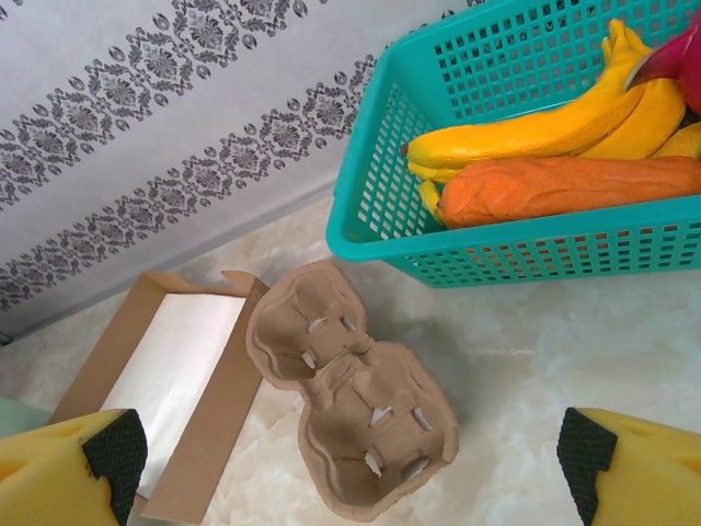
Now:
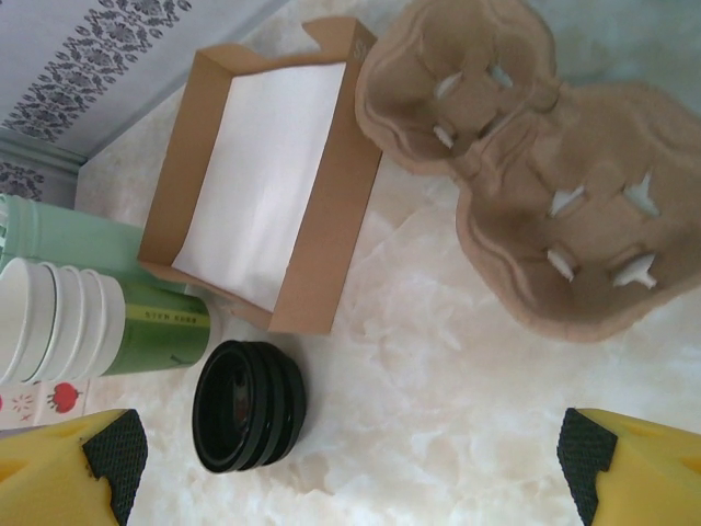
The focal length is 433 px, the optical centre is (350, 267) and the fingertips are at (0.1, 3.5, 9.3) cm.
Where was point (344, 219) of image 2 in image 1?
[227, 418]
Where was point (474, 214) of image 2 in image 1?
[311, 422]
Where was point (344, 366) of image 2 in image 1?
out of view
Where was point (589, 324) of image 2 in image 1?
[368, 507]
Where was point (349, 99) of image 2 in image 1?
[244, 326]
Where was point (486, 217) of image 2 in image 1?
[321, 424]
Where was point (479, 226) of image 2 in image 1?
[313, 431]
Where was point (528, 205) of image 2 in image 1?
[354, 417]
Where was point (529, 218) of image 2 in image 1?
[354, 427]
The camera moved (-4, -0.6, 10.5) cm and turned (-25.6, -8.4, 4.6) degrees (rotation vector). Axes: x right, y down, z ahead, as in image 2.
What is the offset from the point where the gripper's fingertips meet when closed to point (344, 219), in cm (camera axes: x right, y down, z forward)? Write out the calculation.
In image 1: (227, 418)
Lens distortion: small
With the camera's turn undone = (227, 418) rotated by (25.6, 8.4, -4.6) degrees = (303, 223)
Shift in x = 303 - 344 = -41 px
Pixels from centre = 303 - 350 = -47 px
Depth = (focal length * move right - pixels from centre * move ahead) / shift = (433 * (-4) - (-47) * 10.5) / (-41) = (-1732 - (-493.5)) / (-41) = -1238.5 / (-41) = 30.2 cm
Right of the camera = (x - centre x) * depth / focal length = (344 - 350) * 30.2 / 433 = -0.4 cm
Down from the camera = (y - centre y) * depth / focal length = (219 - 267) * 30.2 / 433 = -3.3 cm
From the fingertips = (right, down, depth) - fingertips = (-0.4, -3.3, 30.2) - (0.1, 3.5, 9.3) = (-0.5, -6.8, 20.9) cm
Would the fingertips close on that exact spot? no
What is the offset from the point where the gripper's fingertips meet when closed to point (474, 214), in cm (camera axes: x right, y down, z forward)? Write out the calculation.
In image 1: (311, 422)
Lens distortion: small
With the camera's turn undone = (311, 422) rotated by (25.6, 8.4, -4.6) degrees = (380, 222)
Shift in x = 380 - 474 = -94 px
Pixels from centre = 380 - 350 = 30 px
Depth = (focal length * move right - pixels from centre * move ahead) / shift = (433 * (-4) - 30 * 10.5) / (-94) = (-1732 - 315) / (-94) = -2047 / (-94) = 21.8 cm
Right of the camera = (x - centre x) * depth / focal length = (474 - 350) * 21.8 / 433 = 6.2 cm
Down from the camera = (y - centre y) * depth / focal length = (214 - 267) * 21.8 / 433 = -2.7 cm
From the fingertips = (right, down, depth) - fingertips = (6.2, -2.7, 21.8) - (0.1, 3.5, 9.3) = (6.1, -6.2, 12.5) cm
Would the fingertips close on that exact spot? no
